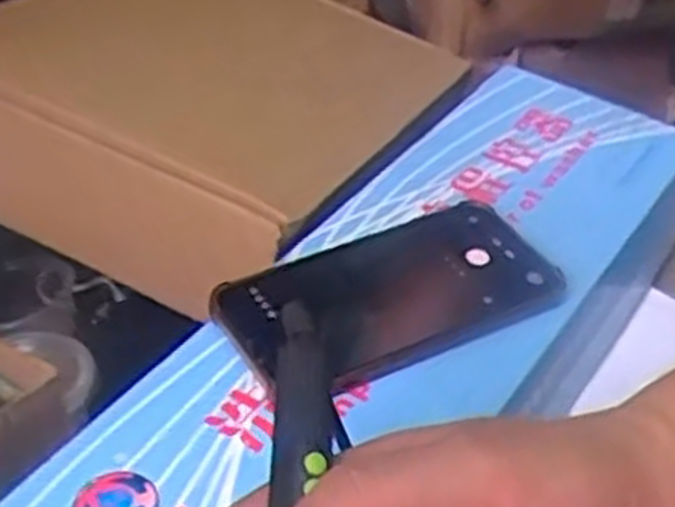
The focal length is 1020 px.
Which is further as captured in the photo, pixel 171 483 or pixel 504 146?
pixel 504 146

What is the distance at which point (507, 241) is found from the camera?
0.541 meters

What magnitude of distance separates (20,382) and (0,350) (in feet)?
0.067

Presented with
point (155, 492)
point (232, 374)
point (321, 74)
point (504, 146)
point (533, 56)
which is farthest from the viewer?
point (533, 56)

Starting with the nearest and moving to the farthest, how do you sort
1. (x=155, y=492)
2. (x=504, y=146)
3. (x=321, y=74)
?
(x=155, y=492), (x=504, y=146), (x=321, y=74)

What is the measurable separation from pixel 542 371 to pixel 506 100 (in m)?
0.244

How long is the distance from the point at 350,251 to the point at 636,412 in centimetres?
22.8

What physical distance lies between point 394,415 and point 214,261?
0.163 m

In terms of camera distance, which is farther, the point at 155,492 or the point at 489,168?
the point at 489,168

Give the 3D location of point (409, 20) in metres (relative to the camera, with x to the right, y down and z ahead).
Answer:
(0.093, -0.301, 1.329)

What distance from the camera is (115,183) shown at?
1.866ft

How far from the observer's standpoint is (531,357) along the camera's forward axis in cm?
48.7

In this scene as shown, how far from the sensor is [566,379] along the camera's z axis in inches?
20.83

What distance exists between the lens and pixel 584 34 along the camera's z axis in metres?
1.279

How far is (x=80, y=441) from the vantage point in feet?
1.410

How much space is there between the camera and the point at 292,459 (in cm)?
28.7

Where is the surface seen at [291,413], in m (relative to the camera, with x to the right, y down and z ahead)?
(-0.014, 0.047, 0.298)

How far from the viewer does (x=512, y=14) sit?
1.247m

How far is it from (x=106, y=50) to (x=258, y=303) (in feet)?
1.372

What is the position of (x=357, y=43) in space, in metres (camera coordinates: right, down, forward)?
(0.019, -0.190, 0.929)

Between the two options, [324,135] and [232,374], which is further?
[324,135]

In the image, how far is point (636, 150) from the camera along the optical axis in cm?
63.4

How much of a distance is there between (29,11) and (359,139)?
1.336 ft
